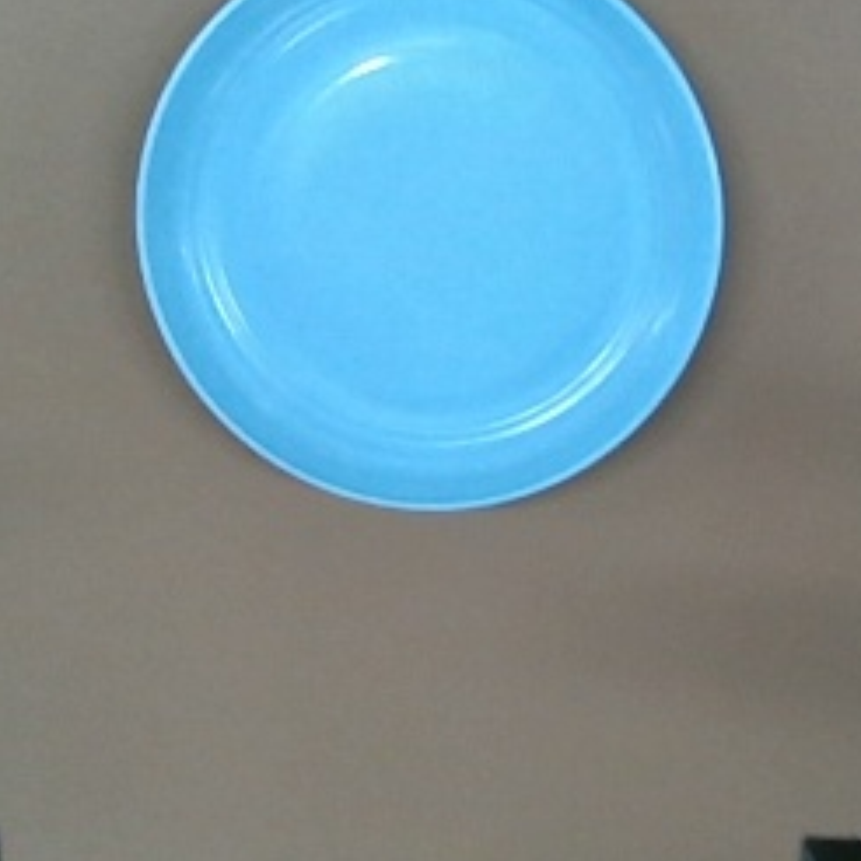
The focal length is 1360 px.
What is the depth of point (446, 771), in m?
0.531
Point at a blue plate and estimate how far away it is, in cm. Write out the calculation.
Pixel: (428, 194)
Edge pixels: (223, 11), (636, 424)
Size in the image = sqrt((636 - 223)**2 + (424 - 11)**2) = 584 px
Real size ~ 19.8 cm
Depth = focal length * real size / size in the image = 1360 * 19.8 / 584 = 46.1 cm
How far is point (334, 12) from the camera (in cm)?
45.3
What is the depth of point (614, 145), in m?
0.466
